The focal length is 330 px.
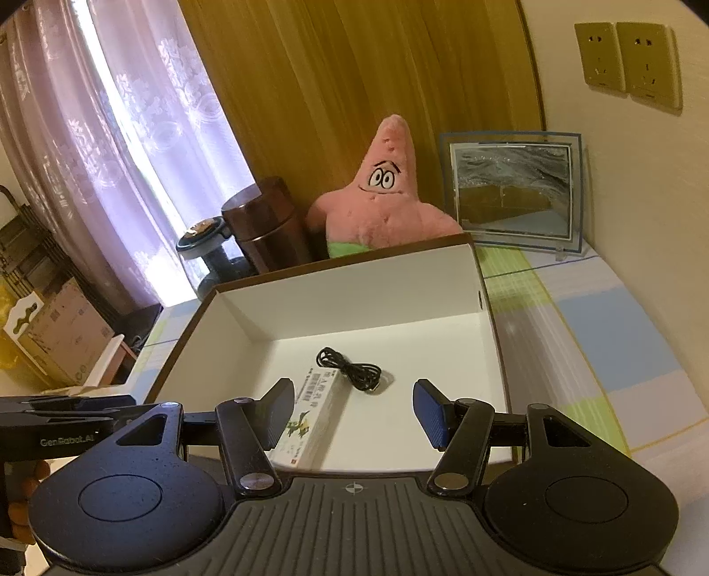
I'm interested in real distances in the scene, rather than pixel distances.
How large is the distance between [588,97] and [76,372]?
197.8 cm

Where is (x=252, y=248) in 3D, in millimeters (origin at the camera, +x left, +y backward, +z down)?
(152, -475, -89)

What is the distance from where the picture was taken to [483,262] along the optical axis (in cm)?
47.1

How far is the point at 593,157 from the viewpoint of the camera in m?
0.335

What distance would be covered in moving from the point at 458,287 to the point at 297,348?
0.760 ft

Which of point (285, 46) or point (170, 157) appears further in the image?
point (170, 157)

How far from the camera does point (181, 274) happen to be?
1.619 m

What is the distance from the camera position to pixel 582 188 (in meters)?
0.359

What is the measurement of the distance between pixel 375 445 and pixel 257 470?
27.8cm

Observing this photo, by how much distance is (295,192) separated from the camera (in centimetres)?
52.4

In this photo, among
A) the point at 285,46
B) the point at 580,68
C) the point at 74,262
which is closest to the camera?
the point at 580,68

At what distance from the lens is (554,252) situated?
16.80 inches

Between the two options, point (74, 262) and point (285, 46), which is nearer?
point (285, 46)

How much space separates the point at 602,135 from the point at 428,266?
30.0 centimetres

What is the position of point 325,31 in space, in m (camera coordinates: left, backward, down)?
(0.042, -0.355, -0.401)

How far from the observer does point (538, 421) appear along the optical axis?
0.075m

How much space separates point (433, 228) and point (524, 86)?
11.92 inches

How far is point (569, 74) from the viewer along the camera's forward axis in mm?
296

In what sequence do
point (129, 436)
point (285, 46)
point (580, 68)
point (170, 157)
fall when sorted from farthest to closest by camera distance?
point (170, 157), point (285, 46), point (580, 68), point (129, 436)

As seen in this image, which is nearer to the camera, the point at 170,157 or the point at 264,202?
the point at 264,202

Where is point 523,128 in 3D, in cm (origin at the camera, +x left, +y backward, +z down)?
(-28.1, -44.1, -29.8)

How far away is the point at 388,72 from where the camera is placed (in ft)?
1.310

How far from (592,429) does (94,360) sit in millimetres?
1892
